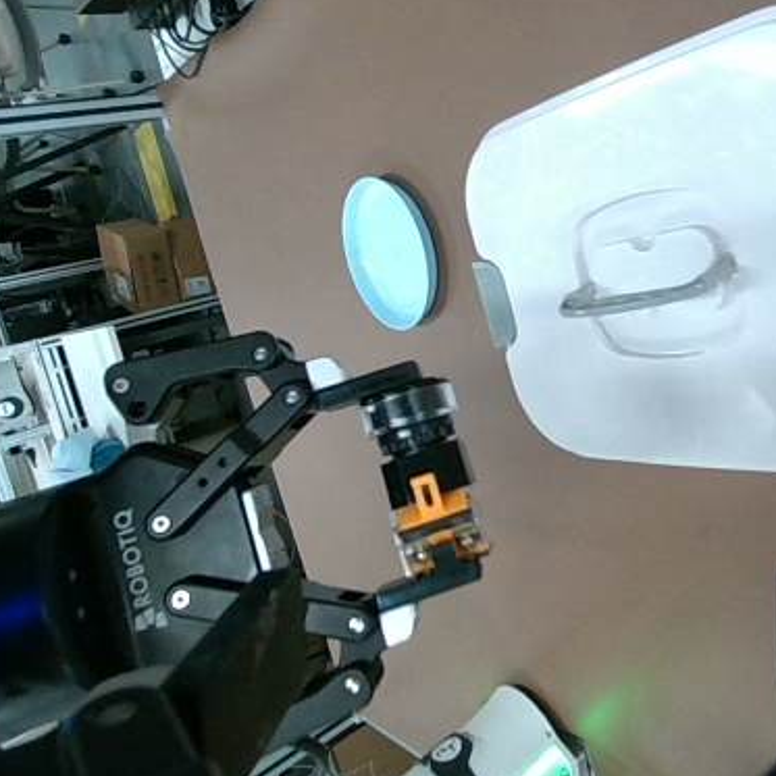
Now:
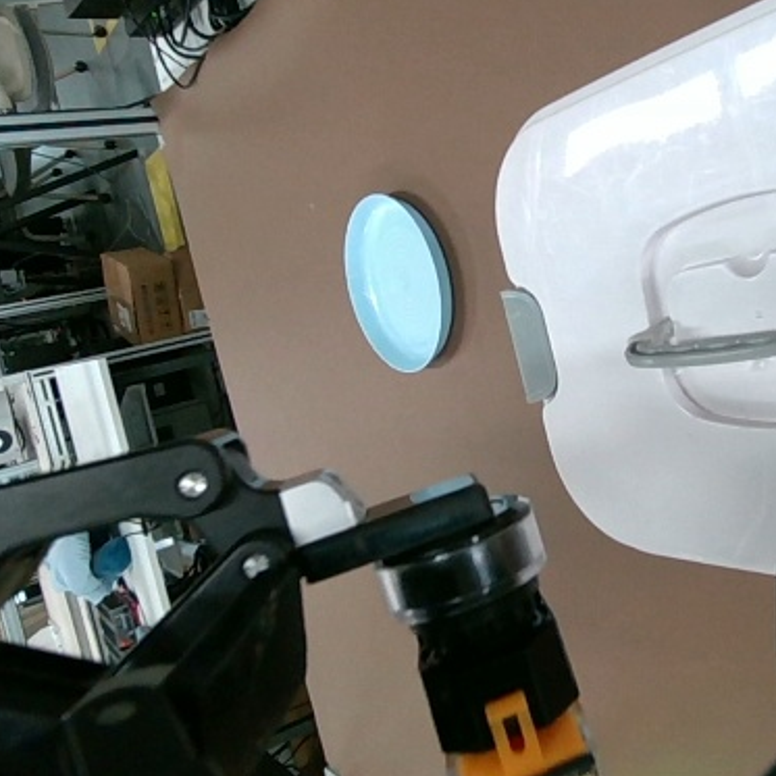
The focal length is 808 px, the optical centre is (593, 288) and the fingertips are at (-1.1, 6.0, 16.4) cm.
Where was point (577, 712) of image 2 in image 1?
[466, 491]
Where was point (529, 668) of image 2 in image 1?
[438, 461]
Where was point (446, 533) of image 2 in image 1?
[394, 384]
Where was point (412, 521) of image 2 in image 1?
[376, 378]
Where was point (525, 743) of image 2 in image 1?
[433, 501]
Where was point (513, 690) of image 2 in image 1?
[427, 471]
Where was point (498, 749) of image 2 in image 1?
[418, 503]
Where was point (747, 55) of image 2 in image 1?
[637, 95]
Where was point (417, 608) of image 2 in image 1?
[379, 427]
